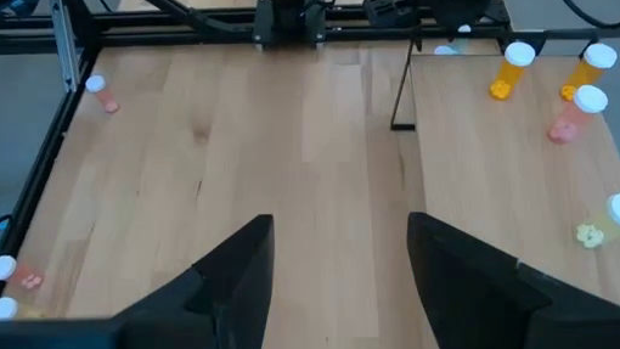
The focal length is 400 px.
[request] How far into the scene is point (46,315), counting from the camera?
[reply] Roughly 0.477 metres from the viewpoint.
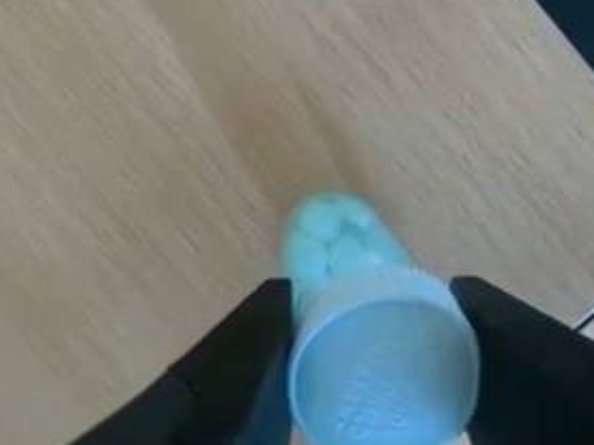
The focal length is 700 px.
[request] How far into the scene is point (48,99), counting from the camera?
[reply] Roughly 0.141 metres from the viewpoint.
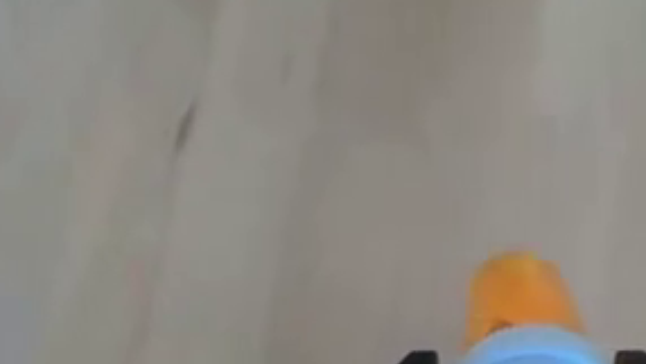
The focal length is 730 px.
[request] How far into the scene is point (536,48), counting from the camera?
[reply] Roughly 0.321 metres from the viewpoint.
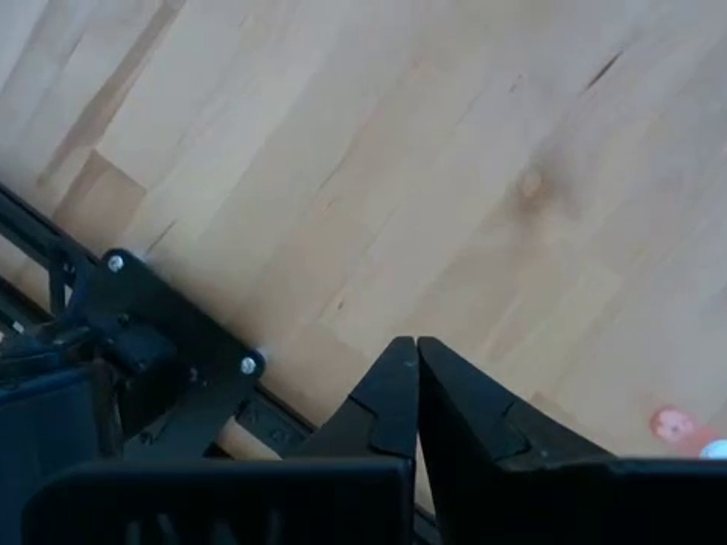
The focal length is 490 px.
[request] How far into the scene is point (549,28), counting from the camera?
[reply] Roughly 0.295 metres from the viewpoint.
